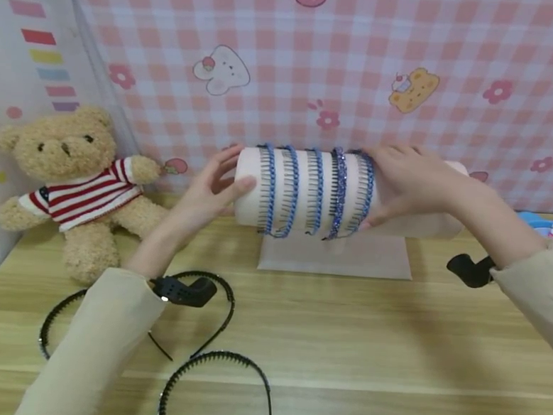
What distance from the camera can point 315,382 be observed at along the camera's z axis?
16.35 inches

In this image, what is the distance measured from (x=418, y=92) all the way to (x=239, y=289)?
1.302 ft

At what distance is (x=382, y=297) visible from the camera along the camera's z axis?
0.51 m

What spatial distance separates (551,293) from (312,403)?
28.8 cm

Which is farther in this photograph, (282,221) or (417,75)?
(417,75)

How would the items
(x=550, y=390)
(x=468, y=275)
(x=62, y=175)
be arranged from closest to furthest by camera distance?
1. (x=468, y=275)
2. (x=550, y=390)
3. (x=62, y=175)

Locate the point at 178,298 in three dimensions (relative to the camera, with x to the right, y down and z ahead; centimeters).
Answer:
(-10.0, 10.4, 36.7)

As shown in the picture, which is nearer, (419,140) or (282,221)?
(282,221)

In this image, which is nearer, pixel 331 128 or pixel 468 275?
pixel 468 275

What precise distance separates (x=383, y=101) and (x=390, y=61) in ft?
0.19

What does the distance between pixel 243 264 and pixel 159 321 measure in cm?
14.7

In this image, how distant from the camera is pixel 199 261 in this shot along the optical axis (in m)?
0.55

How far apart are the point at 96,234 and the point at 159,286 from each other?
0.23 meters

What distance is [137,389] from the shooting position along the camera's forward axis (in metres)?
0.42

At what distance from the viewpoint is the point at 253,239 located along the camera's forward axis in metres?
0.60

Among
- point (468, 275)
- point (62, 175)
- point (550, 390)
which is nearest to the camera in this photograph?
point (468, 275)

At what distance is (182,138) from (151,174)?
0.265 ft

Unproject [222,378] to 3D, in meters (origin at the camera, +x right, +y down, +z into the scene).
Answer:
(-0.066, 0.232, 0.424)

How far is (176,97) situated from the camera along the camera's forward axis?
51.8 centimetres

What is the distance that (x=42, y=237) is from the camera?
1.961ft

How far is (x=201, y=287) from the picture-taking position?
1.256 ft

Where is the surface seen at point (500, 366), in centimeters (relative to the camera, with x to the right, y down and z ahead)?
(28.4, 22.4, 42.1)

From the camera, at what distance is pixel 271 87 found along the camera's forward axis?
1.671 ft
